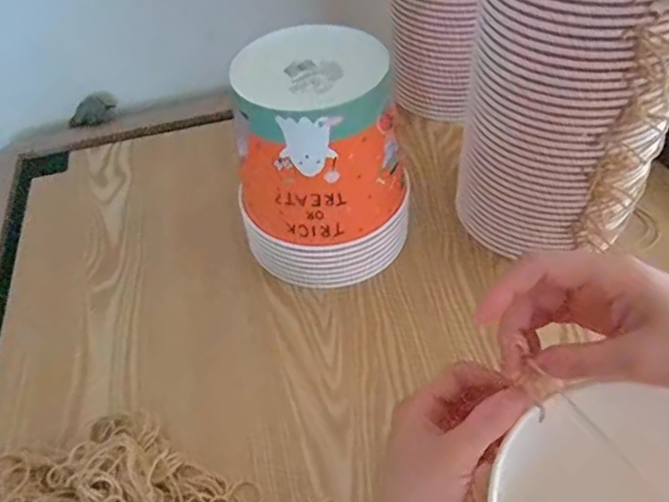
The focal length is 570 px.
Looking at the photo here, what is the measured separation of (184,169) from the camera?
652 millimetres

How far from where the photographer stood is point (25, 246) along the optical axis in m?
0.593

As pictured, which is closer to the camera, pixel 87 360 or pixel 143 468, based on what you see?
pixel 143 468

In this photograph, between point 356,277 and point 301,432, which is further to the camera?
point 356,277

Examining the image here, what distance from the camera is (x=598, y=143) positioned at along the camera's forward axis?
430 mm

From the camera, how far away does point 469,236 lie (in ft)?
1.847

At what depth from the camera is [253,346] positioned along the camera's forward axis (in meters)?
0.495

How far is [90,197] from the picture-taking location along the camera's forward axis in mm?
640

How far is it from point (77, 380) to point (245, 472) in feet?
0.545

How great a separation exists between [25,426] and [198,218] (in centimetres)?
25.4

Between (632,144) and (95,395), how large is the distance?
46.4 cm

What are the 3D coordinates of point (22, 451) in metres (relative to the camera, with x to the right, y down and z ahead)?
(-0.230, 0.148, 0.417)

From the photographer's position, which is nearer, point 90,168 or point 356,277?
point 356,277

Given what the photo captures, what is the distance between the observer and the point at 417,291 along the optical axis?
0.528m

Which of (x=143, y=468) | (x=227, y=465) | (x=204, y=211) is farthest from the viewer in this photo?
(x=204, y=211)

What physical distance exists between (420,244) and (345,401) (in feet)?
0.584

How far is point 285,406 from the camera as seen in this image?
0.458m

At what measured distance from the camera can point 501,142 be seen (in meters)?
0.495

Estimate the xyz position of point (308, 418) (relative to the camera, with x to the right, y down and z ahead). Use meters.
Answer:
(-0.021, 0.133, 0.450)

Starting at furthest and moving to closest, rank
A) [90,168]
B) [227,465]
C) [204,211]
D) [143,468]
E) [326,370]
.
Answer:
[90,168] → [204,211] → [326,370] → [227,465] → [143,468]

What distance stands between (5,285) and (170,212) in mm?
174

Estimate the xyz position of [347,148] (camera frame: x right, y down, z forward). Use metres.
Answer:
(0.010, -0.079, 0.436)
